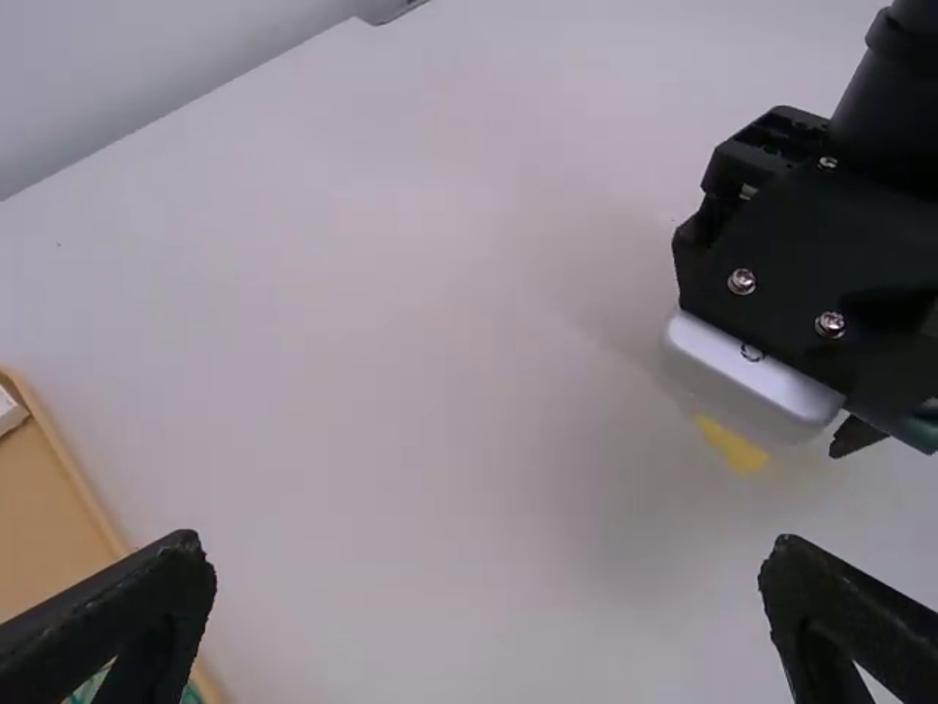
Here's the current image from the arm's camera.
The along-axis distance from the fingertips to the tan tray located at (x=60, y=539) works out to 4.4 in.
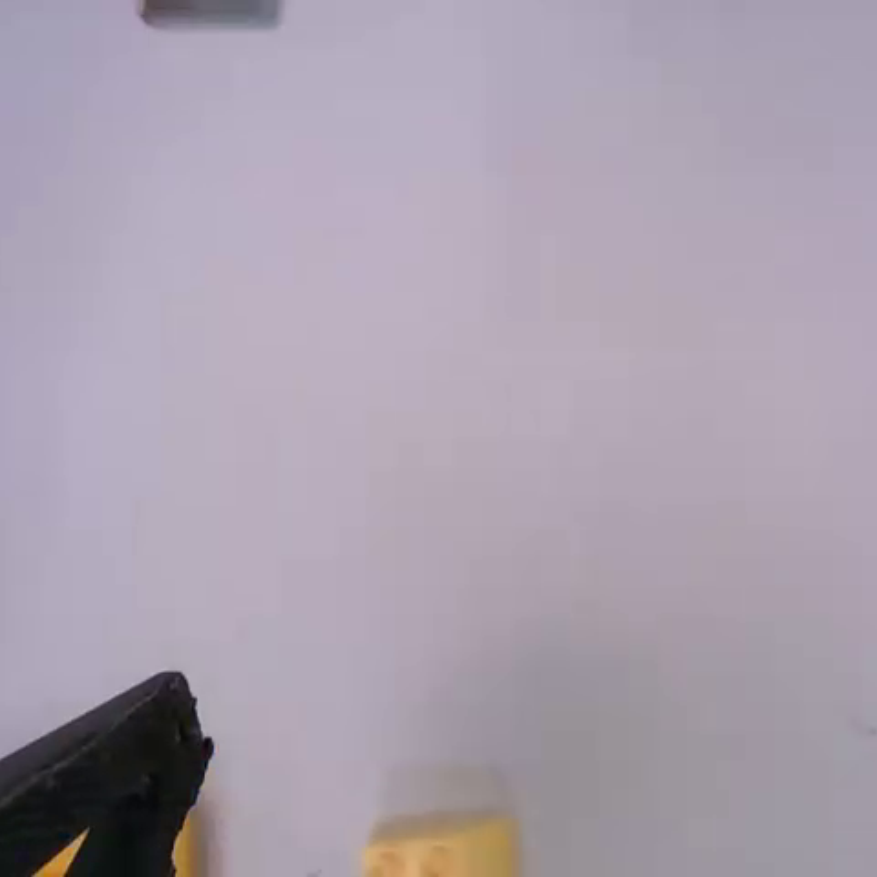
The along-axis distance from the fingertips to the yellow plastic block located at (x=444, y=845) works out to 2.9 in.
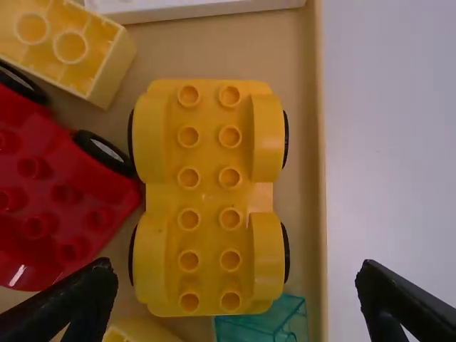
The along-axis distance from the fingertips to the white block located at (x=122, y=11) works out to 2.7 in.
